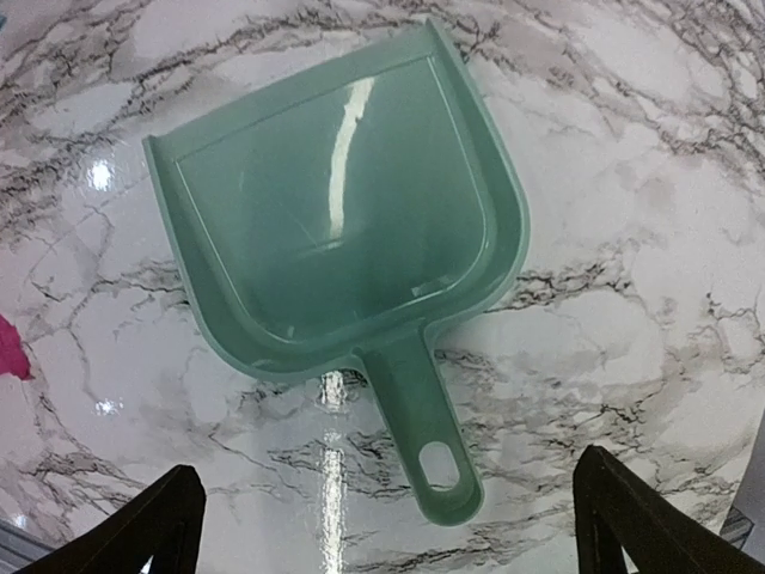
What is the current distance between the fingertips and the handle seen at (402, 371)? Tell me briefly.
My estimate: 2.4 inches.

